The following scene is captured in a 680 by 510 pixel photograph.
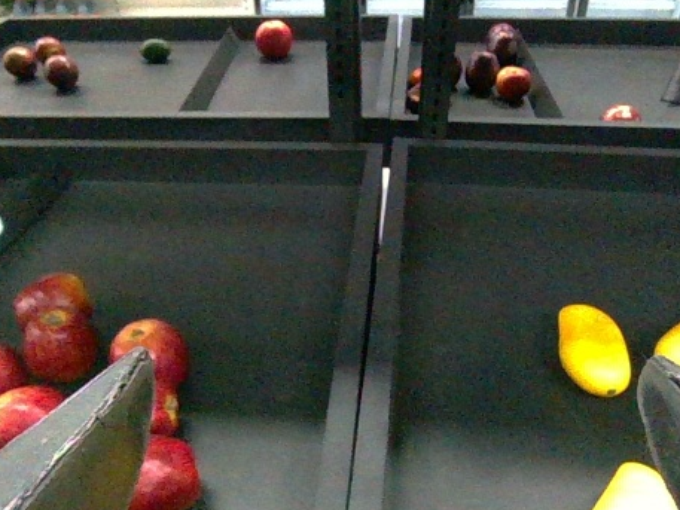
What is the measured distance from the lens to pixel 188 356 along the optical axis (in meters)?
0.641

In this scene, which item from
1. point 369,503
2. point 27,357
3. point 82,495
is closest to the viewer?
point 82,495

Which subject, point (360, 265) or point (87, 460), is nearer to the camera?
point (87, 460)

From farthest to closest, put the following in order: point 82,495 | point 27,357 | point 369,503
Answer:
point 27,357 > point 369,503 > point 82,495

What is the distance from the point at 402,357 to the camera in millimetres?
659

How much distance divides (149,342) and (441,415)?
30.2 centimetres

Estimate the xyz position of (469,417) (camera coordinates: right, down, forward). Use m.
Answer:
(0.130, 0.162, 0.594)

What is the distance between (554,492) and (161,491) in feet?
1.110

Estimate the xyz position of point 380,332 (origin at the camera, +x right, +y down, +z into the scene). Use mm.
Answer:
(42, 80, 616)

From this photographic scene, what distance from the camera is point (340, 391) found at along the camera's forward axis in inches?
21.88

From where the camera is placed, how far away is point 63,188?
0.991m

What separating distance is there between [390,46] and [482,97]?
25.0 cm

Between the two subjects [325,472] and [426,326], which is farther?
[426,326]

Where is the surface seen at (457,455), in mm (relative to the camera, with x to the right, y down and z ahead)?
(110, 188, 558)

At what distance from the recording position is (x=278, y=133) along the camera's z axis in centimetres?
99.6

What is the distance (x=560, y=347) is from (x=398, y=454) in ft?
0.732

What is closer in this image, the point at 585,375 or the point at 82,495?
the point at 82,495

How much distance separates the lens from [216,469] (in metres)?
0.532

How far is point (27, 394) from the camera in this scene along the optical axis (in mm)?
535

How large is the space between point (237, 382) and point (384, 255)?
0.236 metres

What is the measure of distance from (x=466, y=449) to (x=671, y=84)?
1030mm

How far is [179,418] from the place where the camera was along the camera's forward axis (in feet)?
1.923

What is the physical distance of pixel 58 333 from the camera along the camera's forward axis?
61.2 cm
